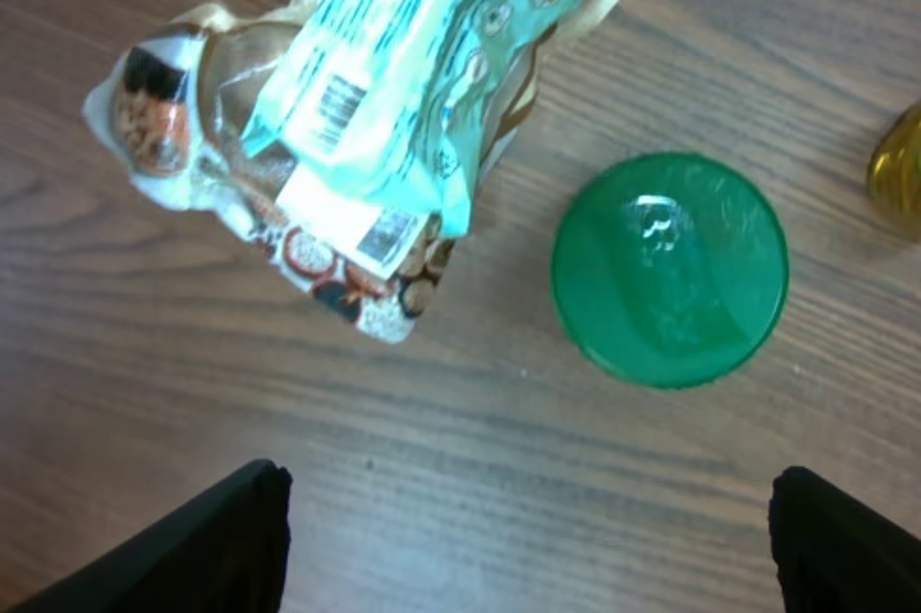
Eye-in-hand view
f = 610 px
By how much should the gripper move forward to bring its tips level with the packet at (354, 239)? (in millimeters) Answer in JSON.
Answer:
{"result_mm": 136}
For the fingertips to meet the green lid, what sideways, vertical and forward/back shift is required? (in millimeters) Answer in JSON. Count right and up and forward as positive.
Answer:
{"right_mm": 34, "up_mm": 10, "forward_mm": 80}
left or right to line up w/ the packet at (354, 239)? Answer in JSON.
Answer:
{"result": "left"}
